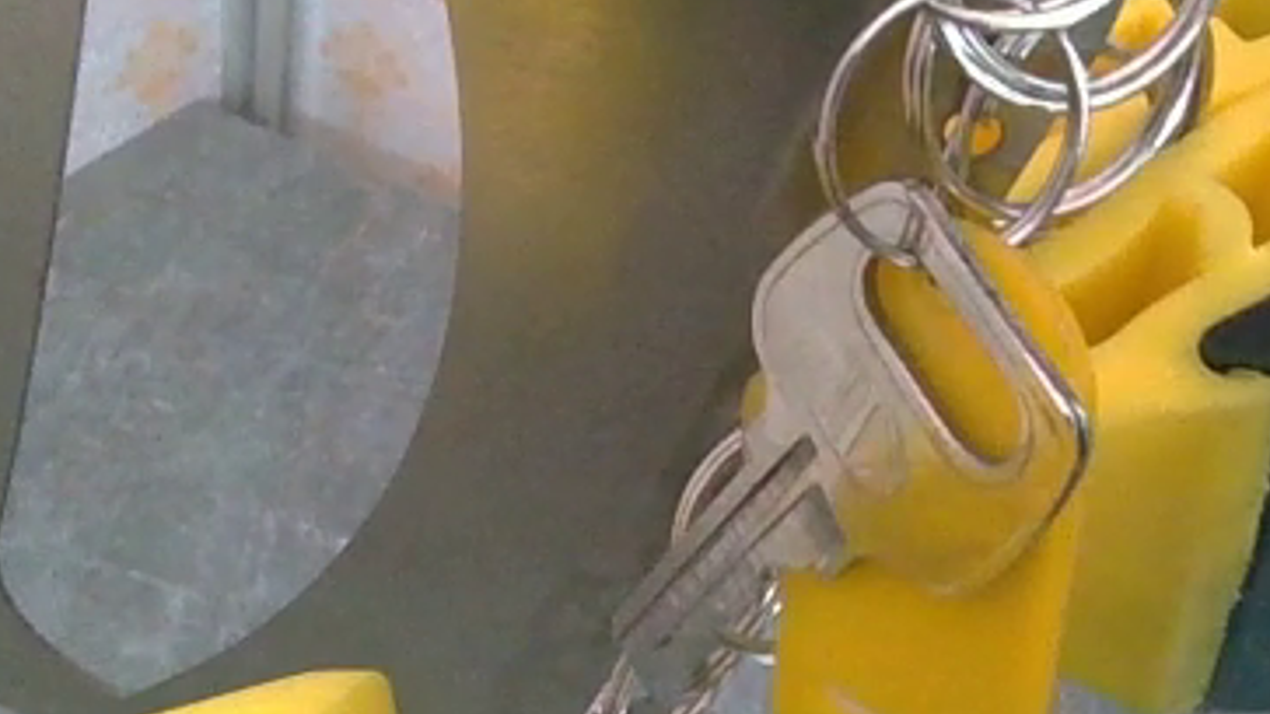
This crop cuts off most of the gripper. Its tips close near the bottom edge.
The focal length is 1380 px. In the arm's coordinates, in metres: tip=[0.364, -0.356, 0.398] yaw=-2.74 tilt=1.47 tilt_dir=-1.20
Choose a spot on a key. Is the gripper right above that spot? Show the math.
Key: at (855, 467)
Spot straight below the gripper: (836, 701)
Offset right in the image ≈ -0.003 m
Offset up in the image ≈ 0.006 m
Image right, in the arm's axes = (cos(yaw), sin(yaw)) = (cos(-2.74), sin(-2.74)) = (-0.920, -0.391)
Image up, in the arm's axes = (-sin(yaw), cos(yaw)) = (0.391, -0.920)
Move = offset right * image right + offset up * image up = -0.003 * (-0.920, -0.391) + 0.006 * (0.391, -0.920) = (0.005, -0.004) m
New position = tip + move = (0.364, -0.356) + (0.005, -0.004) = (0.369, -0.360) m
Distance to move = sqrt(0.005^2 + (-0.004)^2) = 0.006 m
Lined up (within 0.02 m)? 0.006 < 0.02, so yes
